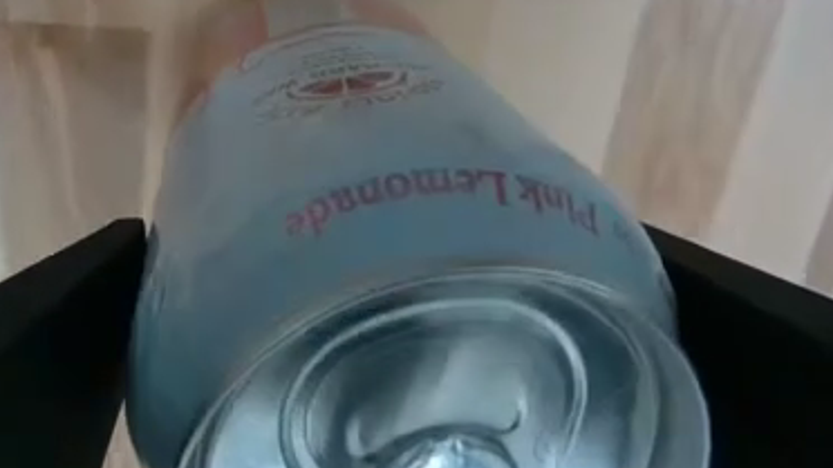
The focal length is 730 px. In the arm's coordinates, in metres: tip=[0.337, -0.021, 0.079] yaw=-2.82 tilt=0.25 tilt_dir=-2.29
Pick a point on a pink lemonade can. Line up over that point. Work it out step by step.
Pink lemonade can: pixel (406, 256)
Going straight down, the gripper lands at: (378, 254)
Offset right in the picture ~ -0.009 m, after correcting for the viewing angle (in raw pixels, the point is right of the landing spot)
Offset up in the picture ~ 0.016 m
Picture right, in the arm's axes = (cos(yaw), sin(yaw)) = (cos(-2.82), sin(-2.82)) = (-0.949, -0.316)
Picture up, in the arm's axes = (-sin(yaw), cos(yaw)) = (0.316, -0.949)
Move = offset right * picture right + offset up * picture up = -0.009 * (-0.949, -0.316) + 0.016 * (0.316, -0.949) = (0.014, -0.012) m
Goal = tip + move = (0.337, -0.021) + (0.014, -0.012) = (0.351, -0.033) m
Length of the move = sqrt(0.014**2 + (-0.012)**2) = 0.018 m
Lined up to begin with (within 0.02 m)? 0.018 < 0.02, so yes
